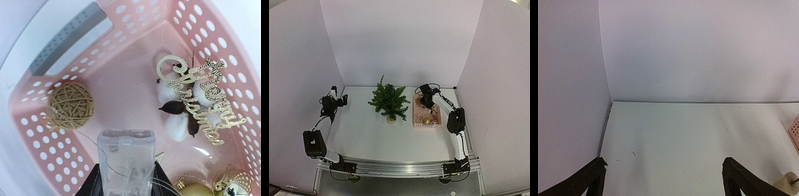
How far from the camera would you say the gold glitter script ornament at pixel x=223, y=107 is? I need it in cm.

11.3 centimetres

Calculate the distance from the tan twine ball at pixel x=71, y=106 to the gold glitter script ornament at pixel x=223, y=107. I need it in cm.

15.0 centimetres

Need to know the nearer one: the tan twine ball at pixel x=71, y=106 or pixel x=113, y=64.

the tan twine ball at pixel x=71, y=106

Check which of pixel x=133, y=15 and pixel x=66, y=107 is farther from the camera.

pixel x=66, y=107

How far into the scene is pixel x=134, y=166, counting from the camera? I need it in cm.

7.4 centimetres

